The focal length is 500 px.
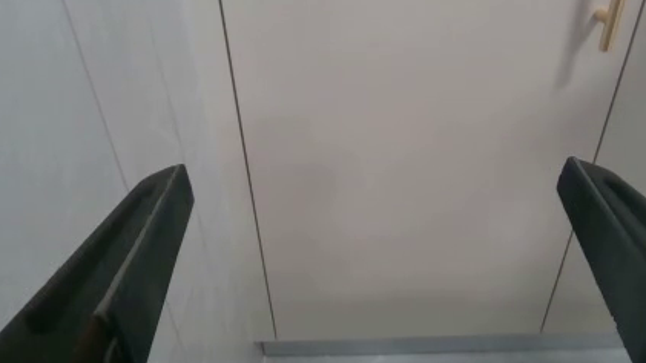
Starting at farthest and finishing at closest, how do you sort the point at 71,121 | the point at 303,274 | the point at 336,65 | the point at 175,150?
the point at 303,274 > the point at 336,65 > the point at 175,150 > the point at 71,121

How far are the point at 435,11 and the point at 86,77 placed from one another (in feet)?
1.07

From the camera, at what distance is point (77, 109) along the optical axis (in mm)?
245

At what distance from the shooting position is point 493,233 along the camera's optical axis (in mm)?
627

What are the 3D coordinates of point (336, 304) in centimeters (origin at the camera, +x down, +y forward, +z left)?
(17.3, 69.7, -2.0)

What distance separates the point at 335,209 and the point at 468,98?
19.9cm

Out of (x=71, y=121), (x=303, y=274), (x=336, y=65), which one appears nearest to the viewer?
(x=71, y=121)

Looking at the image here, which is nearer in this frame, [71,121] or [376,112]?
[71,121]

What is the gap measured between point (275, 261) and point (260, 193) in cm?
10.9

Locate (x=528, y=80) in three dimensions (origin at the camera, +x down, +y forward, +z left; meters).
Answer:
(-0.103, 0.508, -0.211)

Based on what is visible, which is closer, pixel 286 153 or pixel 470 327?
pixel 286 153

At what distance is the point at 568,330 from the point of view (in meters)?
0.75

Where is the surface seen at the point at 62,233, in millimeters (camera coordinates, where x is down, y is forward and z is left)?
(24, 230, 119)

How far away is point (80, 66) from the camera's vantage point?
24.9 centimetres

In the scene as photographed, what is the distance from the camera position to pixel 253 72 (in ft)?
1.65

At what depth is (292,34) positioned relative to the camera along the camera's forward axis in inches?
18.91

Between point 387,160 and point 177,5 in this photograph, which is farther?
point 387,160

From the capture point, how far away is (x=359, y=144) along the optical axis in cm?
54.9

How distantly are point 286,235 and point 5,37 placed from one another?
0.45 metres

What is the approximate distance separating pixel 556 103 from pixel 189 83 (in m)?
0.37

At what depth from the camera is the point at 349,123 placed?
21.04 inches

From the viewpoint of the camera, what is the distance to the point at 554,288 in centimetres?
69.0

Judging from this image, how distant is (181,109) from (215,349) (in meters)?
0.26
